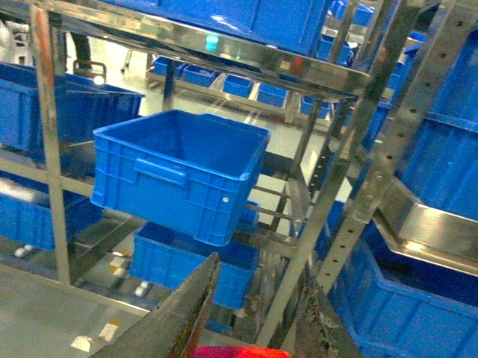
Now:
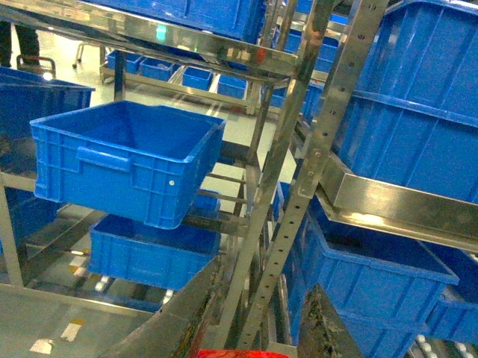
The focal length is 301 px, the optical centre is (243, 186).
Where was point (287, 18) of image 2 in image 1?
[342, 29]
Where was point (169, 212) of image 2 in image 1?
[220, 229]
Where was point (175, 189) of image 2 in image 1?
[228, 206]
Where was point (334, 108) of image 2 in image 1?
[402, 130]
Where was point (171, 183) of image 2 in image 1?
[225, 199]
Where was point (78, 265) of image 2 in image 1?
[117, 265]
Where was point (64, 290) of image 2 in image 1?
[106, 292]
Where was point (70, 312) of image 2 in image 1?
[109, 312]
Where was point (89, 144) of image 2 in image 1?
[147, 156]
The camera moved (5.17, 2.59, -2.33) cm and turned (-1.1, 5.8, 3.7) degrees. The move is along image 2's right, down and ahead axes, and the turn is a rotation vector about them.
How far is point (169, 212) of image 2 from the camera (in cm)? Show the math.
In image 1: (220, 229)
Lens distortion: small
Corrected for the turn = (220, 229) rotated by (1.1, -5.8, -3.7) degrees = (192, 226)
Parallax in x = 192 - 169 = 23 px
Pixels from centre = 192 - 243 = -51 px
Depth = (focal length × move right - pixels from centre × move ahead) / parallax = (301 × 5.17 - (-51) × (-2.33)) / 23 = (1556.17 - 118.83) / 23 = 1437.34 / 23 = 62.5 cm
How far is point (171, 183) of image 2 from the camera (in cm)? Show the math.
In image 1: (225, 199)
Lens distortion: small
Corrected for the turn = (225, 199) rotated by (1.1, -5.8, -3.7) degrees = (195, 195)
Parallax in x = 195 - 171 = 24 px
Pixels from centre = 195 - 243 = -48 px
Depth = (focal length × move right - pixels from centre × move ahead) / parallax = (301 × 5.17 - (-48) × (-2.33)) / 24 = (1556.17 - 111.84) / 24 = 1444.33 / 24 = 60.2 cm
